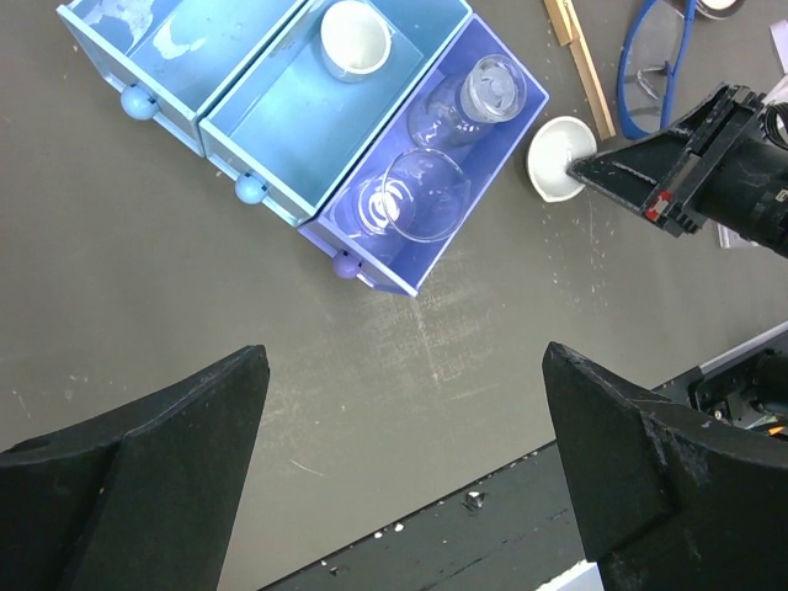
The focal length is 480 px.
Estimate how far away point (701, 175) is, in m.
0.313
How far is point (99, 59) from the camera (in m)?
0.257
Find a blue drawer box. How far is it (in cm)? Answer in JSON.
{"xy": [409, 264], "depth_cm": 32.0}
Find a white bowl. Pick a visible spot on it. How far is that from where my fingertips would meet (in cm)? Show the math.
Where the fingertips would meet: pixel (403, 358), depth ≈ 14.9 cm
White bowl: pixel (564, 140), depth ≈ 39.2 cm
Ahead = object depth − fingertip depth = 39.2 − 14.9 = 24.3 cm
Right of the fingertips ≈ 13.3 cm
Down from the fingertips ≈ -14.6 cm
Total distance = √(ahead² + right² + down²) = √(24.3² + 13.3² + (-14.6)²) = 31.3 cm
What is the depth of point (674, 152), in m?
0.347
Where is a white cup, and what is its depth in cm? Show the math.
Pixel: (353, 31)
Opposite edges: (321, 41), (390, 41)
Apparent size = 390 − 321 = 69 px
Physical size ≈ 4.5 cm
Depth = focal length × physical size ÷ apparent size = 480 × 4.5 ÷ 69 = 31.3 cm
